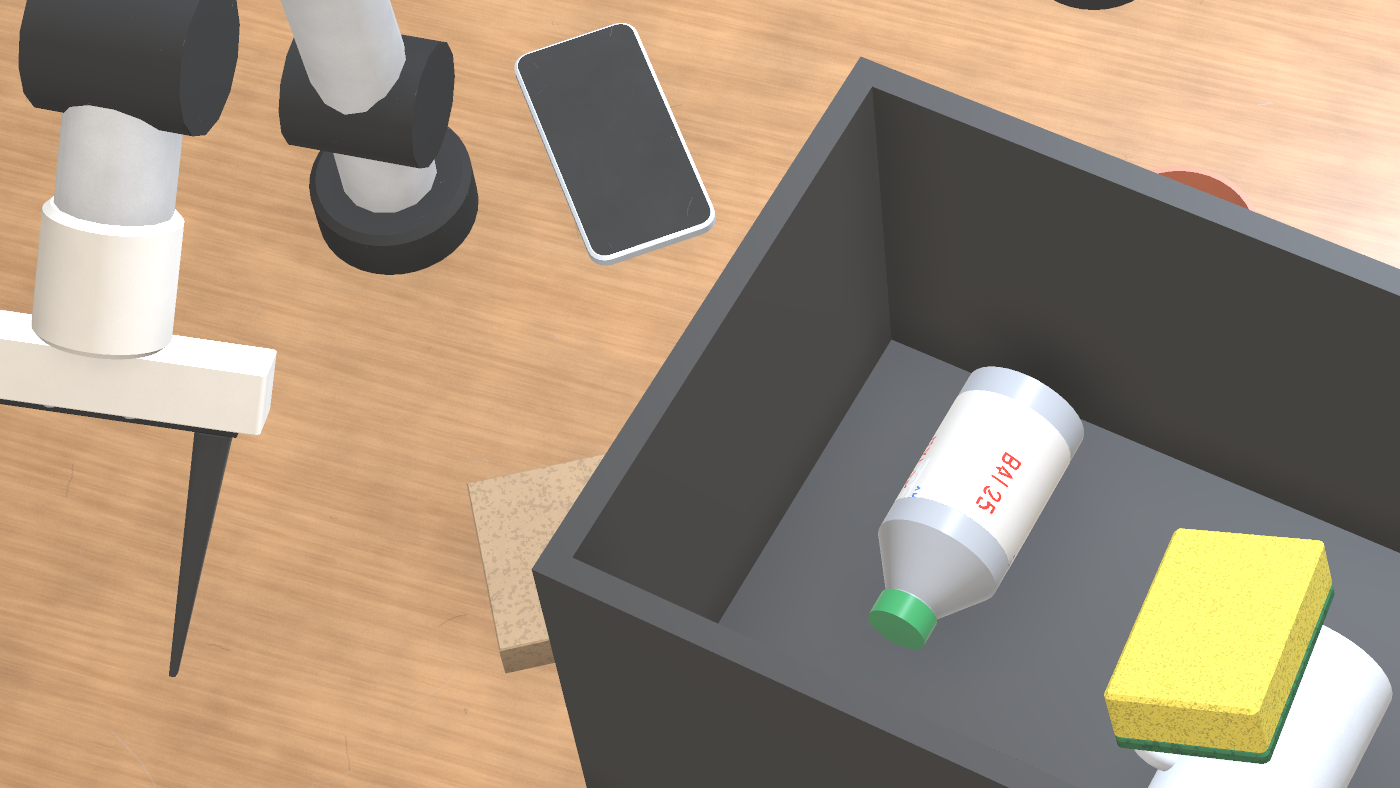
**Question:** Looking at this photo, what's the depth of the bottle near x=971, y=501 (meters)? Digits only.
**Answer:** 1.78

**Question:** State how much farther from the camera the phone near x=614, y=144 is than the sponge near x=1220, y=645. (Unit: meters) Digits only.
**Answer:** 0.33

**Question:** Estimate depth: the point at x=584, y=701. (Unit: meters) Digits only.
**Answer:** 1.70

